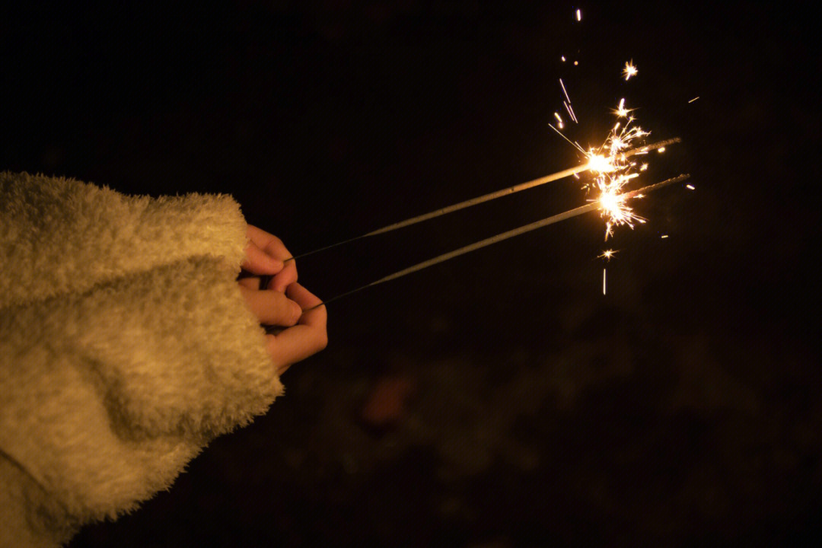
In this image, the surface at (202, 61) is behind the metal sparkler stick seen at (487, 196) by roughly 7.1 cm.
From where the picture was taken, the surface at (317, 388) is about 33.0 cm away.
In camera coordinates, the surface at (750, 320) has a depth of 35.6 cm.
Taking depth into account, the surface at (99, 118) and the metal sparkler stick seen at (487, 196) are 23.5 cm apart.
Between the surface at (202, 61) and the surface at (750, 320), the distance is 37.5 cm.
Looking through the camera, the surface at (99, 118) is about 32.9 cm away.
